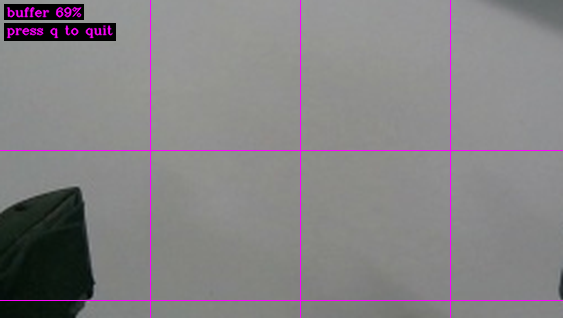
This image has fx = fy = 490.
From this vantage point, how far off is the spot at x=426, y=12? 20 cm.
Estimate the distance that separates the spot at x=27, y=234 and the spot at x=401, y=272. 10 cm.
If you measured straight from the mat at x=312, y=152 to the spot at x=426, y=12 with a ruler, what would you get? 8 cm.
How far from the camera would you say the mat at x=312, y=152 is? 16 cm.
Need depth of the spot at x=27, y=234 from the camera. 7 cm.
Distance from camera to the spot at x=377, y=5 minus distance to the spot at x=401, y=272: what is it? 6 cm.
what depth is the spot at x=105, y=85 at 18 cm.
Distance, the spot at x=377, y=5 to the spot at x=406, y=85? 4 cm.
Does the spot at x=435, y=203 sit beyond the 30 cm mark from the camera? No.
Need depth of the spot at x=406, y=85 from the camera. 18 cm.
